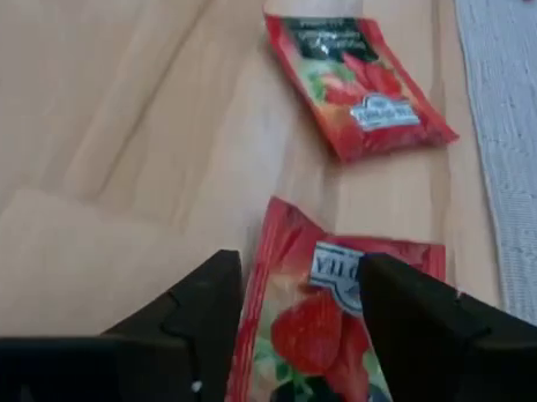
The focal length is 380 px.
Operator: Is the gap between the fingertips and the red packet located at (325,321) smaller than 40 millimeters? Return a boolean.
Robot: true
